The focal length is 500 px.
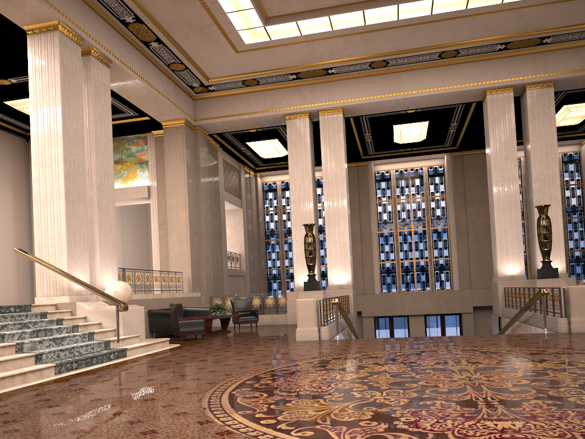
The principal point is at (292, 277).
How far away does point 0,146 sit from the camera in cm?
1550

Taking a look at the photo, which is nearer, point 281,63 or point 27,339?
point 27,339

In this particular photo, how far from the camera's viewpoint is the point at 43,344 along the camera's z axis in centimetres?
738

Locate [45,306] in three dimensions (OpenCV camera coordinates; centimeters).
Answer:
(-453, 54, 926)

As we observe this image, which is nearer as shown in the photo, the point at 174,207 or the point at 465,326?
the point at 174,207

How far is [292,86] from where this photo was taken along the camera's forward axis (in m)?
15.1

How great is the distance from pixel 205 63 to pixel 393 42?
5.06m

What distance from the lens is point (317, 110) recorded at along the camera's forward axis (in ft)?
49.4

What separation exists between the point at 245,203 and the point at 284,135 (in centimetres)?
409

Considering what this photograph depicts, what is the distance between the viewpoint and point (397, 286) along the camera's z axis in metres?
21.7

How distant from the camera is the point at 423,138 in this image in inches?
731

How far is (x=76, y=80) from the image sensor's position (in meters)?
10.1

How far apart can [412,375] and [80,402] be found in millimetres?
3336

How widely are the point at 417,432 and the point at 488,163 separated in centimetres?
1286

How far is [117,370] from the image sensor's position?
22.5 feet

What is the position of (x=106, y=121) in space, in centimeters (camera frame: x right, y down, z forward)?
(-410, -344, 1111)

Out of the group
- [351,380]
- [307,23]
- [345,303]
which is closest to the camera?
[351,380]

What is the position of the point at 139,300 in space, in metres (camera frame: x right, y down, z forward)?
(-3.63, 0.56, 11.92)

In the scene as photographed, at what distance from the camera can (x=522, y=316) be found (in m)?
11.4

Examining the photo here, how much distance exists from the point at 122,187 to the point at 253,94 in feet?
17.2

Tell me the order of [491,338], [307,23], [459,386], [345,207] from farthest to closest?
[345,207]
[307,23]
[491,338]
[459,386]

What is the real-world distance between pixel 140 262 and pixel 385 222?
11.4m

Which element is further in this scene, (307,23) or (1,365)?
(307,23)
